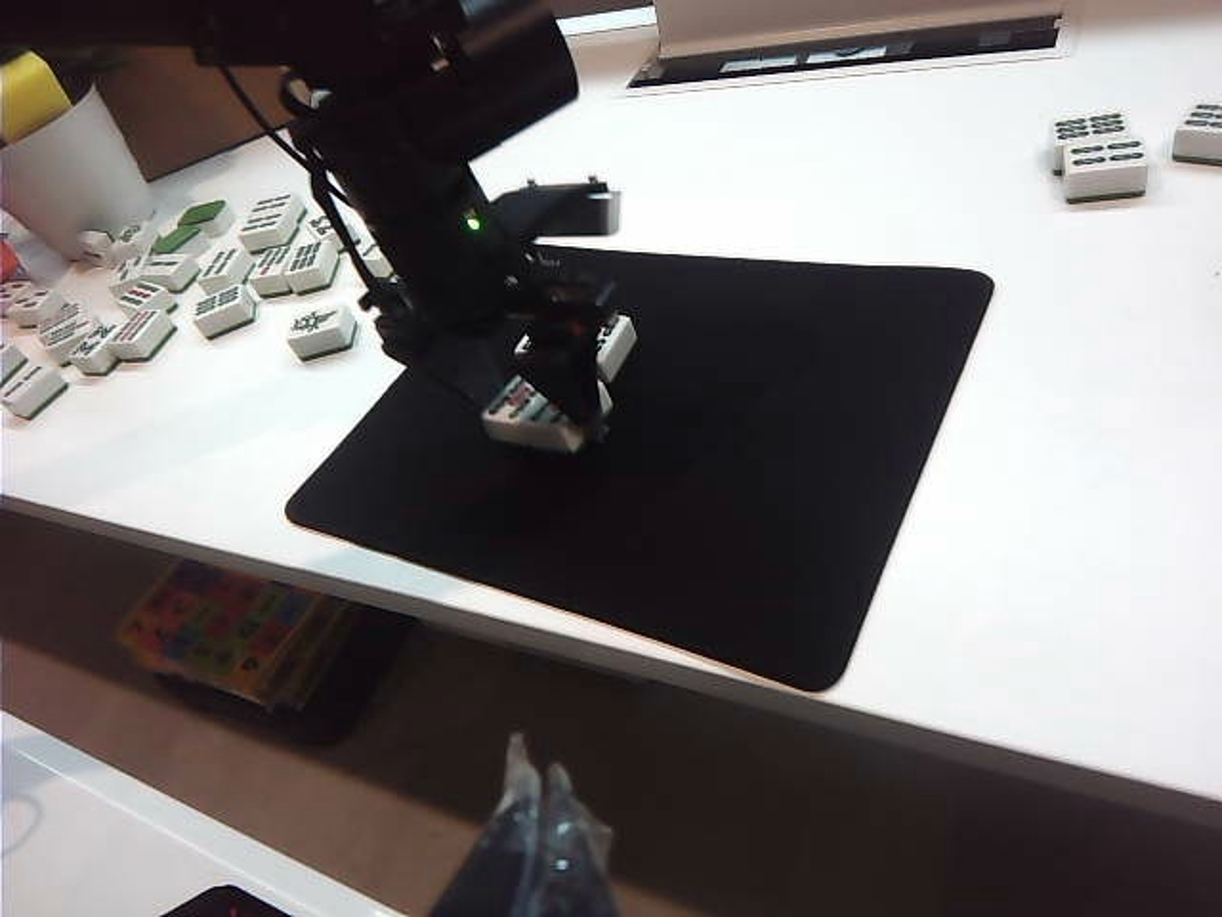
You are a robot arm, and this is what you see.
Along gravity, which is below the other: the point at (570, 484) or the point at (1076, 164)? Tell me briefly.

The point at (570, 484) is lower.

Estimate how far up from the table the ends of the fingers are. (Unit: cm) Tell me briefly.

The tips are 25.8 centimetres up.

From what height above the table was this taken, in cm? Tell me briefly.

The camera is at 34.6 centimetres.

